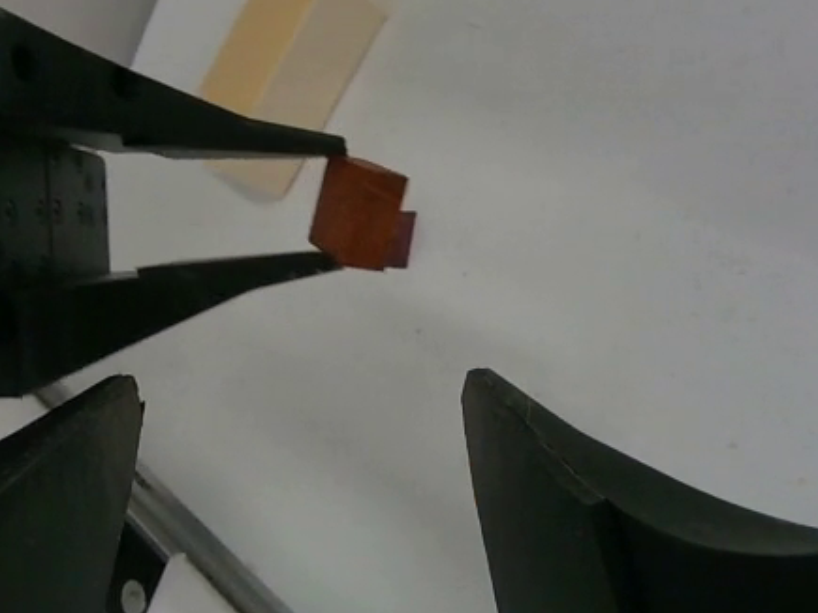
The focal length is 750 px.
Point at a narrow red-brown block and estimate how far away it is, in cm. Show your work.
Pixel: (354, 228)
Edge pixels: (345, 266), (370, 163)
Apparent size = sqrt((370 - 345)^2 + (266 - 163)^2) = 106 px
Actual size ≈ 3.1 cm
Depth = focal length * actual size / apparent size = 750 * 3.1 / 106 = 21.9 cm
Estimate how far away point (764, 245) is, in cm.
37.4
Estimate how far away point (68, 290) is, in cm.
17.5
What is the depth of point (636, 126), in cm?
42.8
